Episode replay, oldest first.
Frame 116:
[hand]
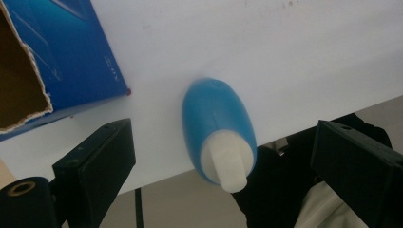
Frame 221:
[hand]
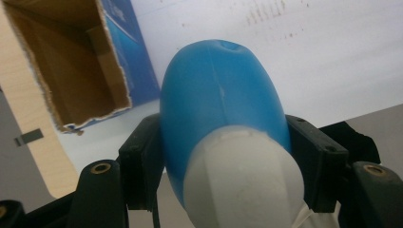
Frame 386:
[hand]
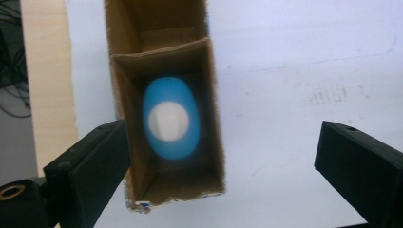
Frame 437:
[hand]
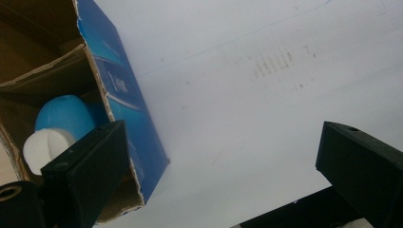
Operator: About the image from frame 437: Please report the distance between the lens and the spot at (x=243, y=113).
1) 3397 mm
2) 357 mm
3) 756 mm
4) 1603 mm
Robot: 2
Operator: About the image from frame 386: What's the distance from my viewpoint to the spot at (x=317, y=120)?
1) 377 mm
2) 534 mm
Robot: 1
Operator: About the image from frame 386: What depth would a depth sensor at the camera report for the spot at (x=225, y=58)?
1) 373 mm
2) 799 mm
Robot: 1
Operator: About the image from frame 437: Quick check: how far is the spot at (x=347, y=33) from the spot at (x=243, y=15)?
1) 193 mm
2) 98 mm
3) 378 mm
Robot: 1
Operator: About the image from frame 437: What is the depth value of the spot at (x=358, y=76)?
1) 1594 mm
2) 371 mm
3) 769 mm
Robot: 2
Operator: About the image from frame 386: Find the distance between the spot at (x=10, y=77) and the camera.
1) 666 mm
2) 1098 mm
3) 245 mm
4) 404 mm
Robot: 2
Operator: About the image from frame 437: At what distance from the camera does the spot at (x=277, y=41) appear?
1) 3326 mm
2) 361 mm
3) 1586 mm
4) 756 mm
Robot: 2
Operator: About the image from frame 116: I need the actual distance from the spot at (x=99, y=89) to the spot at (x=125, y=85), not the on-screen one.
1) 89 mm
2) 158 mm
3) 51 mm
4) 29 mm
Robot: 1
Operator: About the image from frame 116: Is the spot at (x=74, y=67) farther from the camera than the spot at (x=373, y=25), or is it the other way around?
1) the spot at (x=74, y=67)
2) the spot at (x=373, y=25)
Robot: 2
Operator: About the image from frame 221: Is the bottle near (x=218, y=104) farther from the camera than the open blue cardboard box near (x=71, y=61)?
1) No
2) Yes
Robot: 1
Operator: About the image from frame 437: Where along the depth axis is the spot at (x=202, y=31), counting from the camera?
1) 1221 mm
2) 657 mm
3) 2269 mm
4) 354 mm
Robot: 4
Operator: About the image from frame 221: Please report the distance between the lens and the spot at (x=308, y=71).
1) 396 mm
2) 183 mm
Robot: 1
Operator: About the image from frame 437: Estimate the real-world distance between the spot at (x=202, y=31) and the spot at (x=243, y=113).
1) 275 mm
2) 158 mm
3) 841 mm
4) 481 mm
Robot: 2
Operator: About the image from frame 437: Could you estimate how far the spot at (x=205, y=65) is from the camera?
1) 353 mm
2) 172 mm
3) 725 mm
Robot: 1
